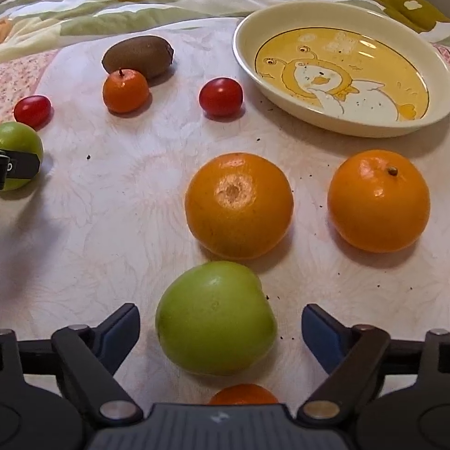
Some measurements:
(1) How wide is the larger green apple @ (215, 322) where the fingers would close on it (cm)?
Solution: around 5.2 cm
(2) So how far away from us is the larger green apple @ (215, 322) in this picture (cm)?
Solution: around 13.9 cm
